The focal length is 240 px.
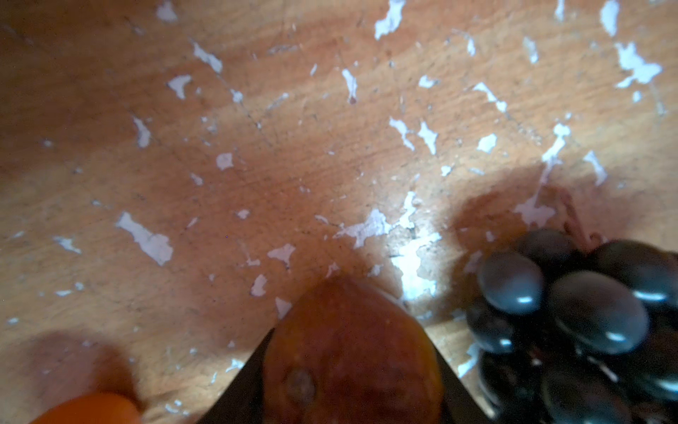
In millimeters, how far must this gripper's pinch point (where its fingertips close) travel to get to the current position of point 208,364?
56

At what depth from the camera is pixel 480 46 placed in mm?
74

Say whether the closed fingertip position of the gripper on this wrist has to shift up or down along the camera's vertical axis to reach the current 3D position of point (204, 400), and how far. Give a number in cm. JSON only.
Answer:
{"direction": "down", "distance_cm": 2.7}

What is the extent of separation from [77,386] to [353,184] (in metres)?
0.130

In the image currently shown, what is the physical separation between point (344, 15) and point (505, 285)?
0.294ft

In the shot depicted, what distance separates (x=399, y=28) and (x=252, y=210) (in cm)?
7.1

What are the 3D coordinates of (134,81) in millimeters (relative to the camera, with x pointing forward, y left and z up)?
(67, 59, 33)

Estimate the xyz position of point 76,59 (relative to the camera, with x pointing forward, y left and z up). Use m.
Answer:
(0.064, 0.073, 0.037)

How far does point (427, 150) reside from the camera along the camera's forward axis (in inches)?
3.21

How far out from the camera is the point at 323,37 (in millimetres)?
69

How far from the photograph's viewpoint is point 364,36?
70mm

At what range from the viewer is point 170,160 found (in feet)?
0.243

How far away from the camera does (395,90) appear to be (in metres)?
0.075

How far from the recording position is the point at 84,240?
0.078 metres

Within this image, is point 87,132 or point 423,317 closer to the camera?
point 87,132

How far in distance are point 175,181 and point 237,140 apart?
0.024 meters

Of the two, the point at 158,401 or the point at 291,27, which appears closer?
the point at 291,27

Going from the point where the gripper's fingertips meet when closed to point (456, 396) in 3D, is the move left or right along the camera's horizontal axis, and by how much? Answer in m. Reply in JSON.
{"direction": "right", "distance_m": 0.030}

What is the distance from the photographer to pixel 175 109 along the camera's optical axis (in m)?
0.070

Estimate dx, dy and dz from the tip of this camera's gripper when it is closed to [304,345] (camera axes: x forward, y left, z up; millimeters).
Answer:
(-28, 11, 13)

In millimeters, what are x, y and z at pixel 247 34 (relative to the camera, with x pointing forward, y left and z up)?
(67, 27, 45)

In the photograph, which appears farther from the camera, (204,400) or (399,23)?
(204,400)

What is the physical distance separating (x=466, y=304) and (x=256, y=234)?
90mm

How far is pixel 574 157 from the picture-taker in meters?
0.088
